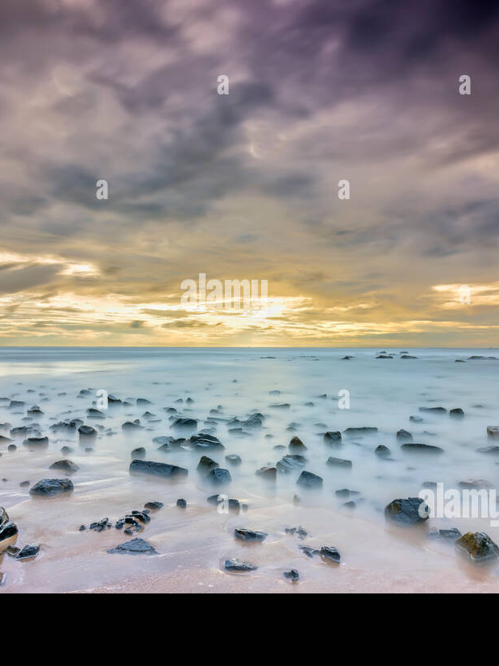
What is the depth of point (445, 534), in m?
4.547
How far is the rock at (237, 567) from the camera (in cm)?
378.1
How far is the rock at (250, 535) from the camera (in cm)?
445.7
